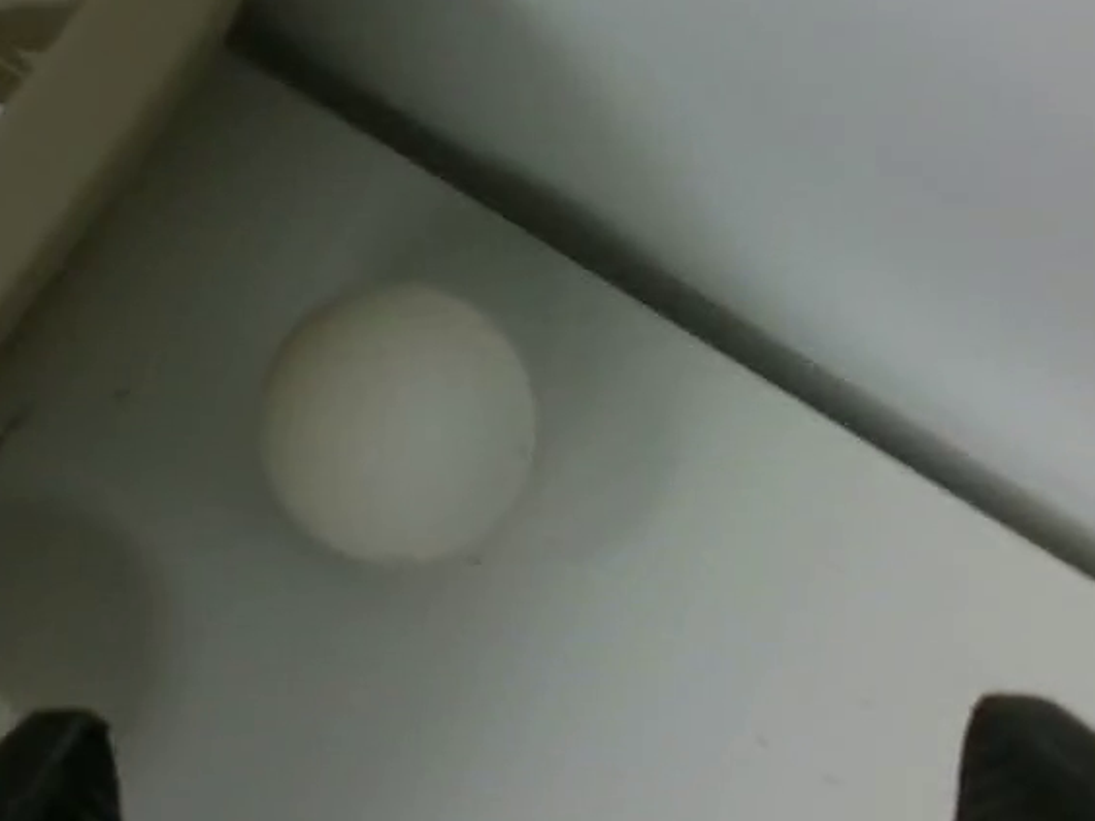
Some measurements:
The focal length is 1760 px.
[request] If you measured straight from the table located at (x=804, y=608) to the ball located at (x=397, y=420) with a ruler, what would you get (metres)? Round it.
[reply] About 0.07 m.
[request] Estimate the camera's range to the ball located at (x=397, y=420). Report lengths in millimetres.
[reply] About 237 mm.
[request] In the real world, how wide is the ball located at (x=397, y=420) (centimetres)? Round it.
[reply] About 4 cm.
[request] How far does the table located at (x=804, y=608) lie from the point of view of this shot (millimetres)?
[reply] About 268 mm.
